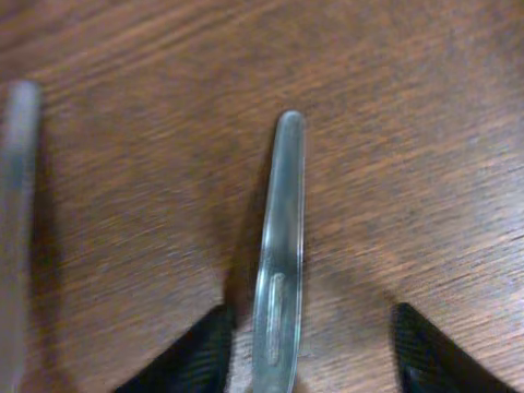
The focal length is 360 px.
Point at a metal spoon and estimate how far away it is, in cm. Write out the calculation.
Location: (283, 230)
Edges: (260, 251), (303, 252)
Size in the image = sqrt((303 - 260)^2 + (252 - 251)^2) = 43 px
True size ≈ 1.1 cm
Distance from the camera = focal length * true size / size in the image = 360 * 1.1 / 43 = 9.2 cm
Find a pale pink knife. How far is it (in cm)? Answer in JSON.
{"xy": [9, 219], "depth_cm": 9.8}
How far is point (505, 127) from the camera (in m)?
0.088
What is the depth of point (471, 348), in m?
0.101
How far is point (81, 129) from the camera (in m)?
0.092
